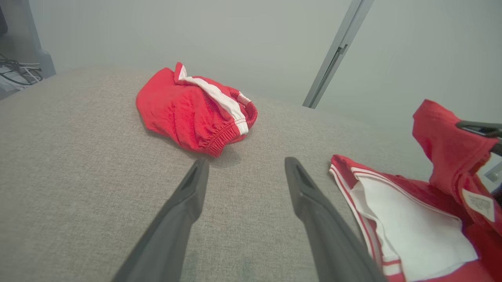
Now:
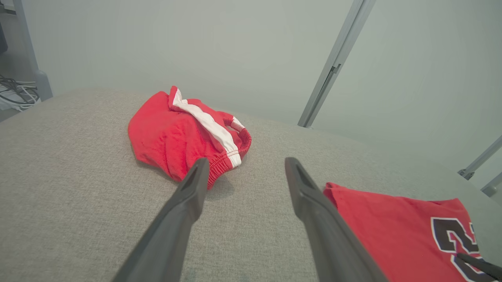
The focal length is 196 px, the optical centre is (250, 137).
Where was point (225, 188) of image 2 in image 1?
[232, 158]
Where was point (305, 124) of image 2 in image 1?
[309, 107]
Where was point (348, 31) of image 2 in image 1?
[356, 10]
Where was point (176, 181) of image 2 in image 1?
[185, 149]
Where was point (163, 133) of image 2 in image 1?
[172, 103]
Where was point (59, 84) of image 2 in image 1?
[62, 64]
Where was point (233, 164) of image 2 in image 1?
[241, 131]
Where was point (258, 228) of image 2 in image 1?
[264, 193]
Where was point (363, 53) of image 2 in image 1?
[370, 33]
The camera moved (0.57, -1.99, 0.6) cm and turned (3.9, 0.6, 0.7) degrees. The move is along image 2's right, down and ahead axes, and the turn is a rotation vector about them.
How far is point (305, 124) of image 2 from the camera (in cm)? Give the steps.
In image 1: (309, 107)
Lens distortion: small
With the camera's turn undone = (309, 107) rotated by (-3.9, -0.6, -0.7) degrees = (306, 120)
Shift in y = 120 - 124 = -4 px, too small to triangulate
Estimated depth ≈ 83.9 cm
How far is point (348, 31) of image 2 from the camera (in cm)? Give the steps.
In image 1: (356, 10)
Lens distortion: small
With the camera's turn undone = (356, 10) rotated by (-3.9, -0.6, -0.7) degrees = (348, 28)
Shift in y = 28 - 31 = -3 px, too small to triangulate
Estimated depth ≈ 63.8 cm
